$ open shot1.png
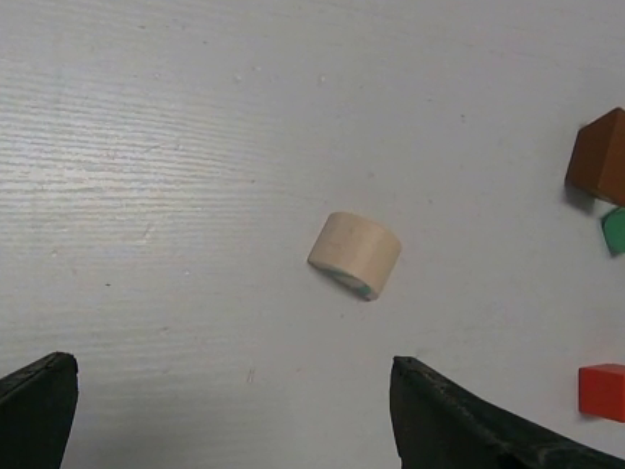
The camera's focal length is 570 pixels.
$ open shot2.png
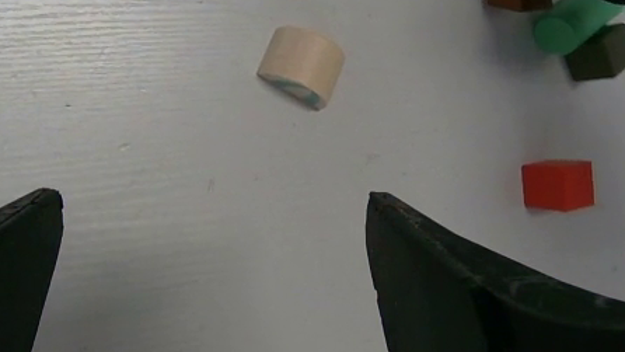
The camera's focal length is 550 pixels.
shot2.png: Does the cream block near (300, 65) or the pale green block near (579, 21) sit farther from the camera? Comparing the cream block near (300, 65) with the pale green block near (579, 21), the object at greater depth is the pale green block.
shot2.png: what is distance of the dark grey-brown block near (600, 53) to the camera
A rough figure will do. In camera coordinates, the dark grey-brown block near (600, 53) has a depth of 37 cm.
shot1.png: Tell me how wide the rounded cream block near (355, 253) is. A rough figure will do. The real width of the rounded cream block near (355, 253) is roughly 4 cm.
